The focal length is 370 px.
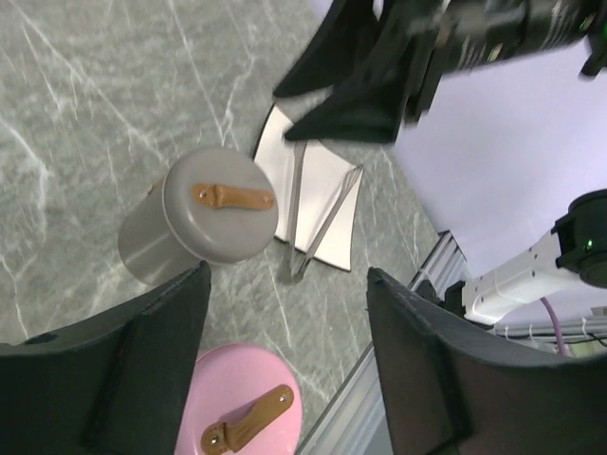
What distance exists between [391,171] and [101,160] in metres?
0.580

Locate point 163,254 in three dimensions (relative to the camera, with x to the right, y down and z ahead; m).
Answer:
(-0.132, 0.023, 0.352)

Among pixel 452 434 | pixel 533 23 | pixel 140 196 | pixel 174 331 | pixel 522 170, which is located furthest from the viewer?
pixel 522 170

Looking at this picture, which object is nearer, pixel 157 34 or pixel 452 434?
pixel 452 434

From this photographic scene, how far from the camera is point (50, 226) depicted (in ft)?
1.215

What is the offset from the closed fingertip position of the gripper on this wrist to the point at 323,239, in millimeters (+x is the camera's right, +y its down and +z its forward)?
(40, -3, 443)

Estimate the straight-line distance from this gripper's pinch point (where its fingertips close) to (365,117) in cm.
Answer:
14.5

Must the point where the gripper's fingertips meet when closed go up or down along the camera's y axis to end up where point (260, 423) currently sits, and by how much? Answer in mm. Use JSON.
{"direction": "down", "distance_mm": 125}

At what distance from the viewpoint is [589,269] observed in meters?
0.386

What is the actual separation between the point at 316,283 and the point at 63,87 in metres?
0.415

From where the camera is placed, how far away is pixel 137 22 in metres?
0.502

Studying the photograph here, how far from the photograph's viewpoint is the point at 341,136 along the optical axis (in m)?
0.264

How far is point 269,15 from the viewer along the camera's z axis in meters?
0.692

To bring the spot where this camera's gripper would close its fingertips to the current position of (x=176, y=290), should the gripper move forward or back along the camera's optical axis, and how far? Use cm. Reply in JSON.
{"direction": "back", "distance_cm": 3.7}

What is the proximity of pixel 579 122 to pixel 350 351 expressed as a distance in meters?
0.573

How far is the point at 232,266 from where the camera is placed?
49.2cm

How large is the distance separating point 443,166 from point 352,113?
664 mm

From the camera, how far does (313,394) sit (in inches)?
20.41

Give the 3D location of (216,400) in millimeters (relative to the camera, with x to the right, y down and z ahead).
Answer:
(-61, 122, 265)

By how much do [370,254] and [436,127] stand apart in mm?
340

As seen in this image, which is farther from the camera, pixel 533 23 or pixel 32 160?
pixel 32 160

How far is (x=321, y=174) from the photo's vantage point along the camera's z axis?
636mm

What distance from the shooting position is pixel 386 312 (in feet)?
0.378

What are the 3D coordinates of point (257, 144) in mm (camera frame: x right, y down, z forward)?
(-67, -128, 559)

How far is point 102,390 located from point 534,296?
21.47 inches

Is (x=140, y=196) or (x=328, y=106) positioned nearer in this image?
(x=328, y=106)

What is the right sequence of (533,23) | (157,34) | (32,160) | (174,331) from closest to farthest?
(174,331) → (533,23) → (32,160) → (157,34)
